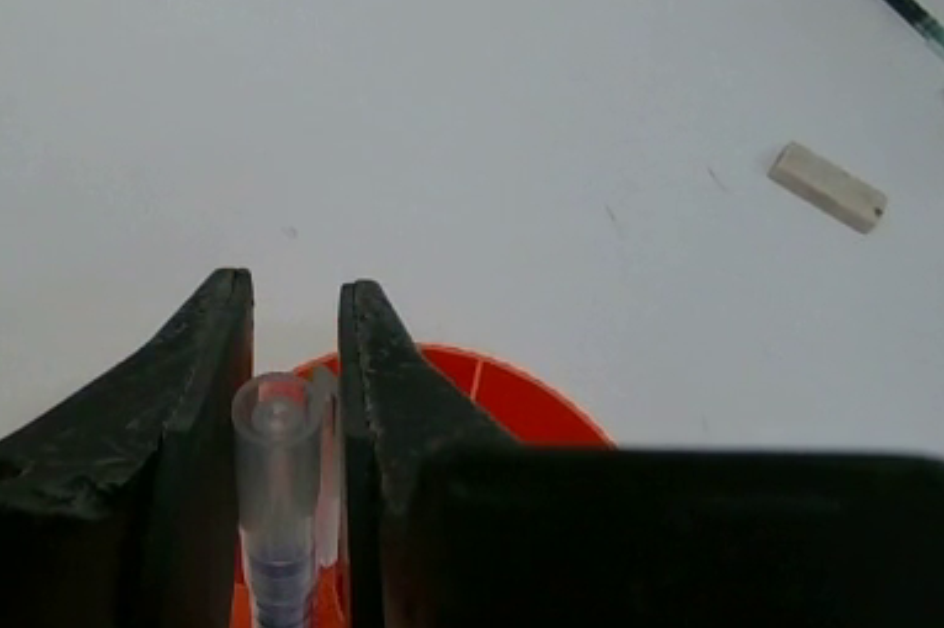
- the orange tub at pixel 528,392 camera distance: 306 millimetres
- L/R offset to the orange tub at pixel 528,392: right 67 millimetres
